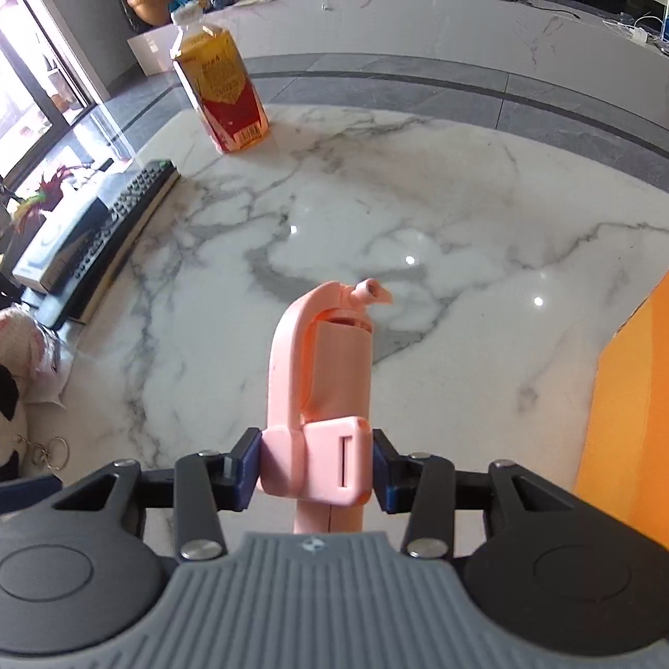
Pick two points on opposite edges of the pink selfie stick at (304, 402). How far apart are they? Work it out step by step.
True size ≈ 3.5 cm
Edge pixels: (268, 399), (368, 409)
Size in pixels = √((368 − 268)² + (409 − 399)²) = 100 px
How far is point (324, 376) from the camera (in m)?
0.129
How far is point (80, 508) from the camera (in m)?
0.068
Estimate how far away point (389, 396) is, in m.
0.238
